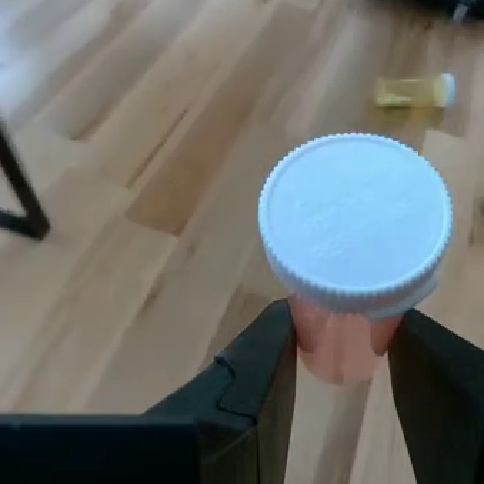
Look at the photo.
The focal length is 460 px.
If this photo were flipped vertically, which side of the yellow bottle at pixel <429, 92> would the white cap at pixel <356, 213> appear on, right or left? Left
A hand sweeping in sideways from the right side of the frame would come level with which one first, the yellow bottle at pixel <429, 92> or the white cap at pixel <356, 213>? The yellow bottle
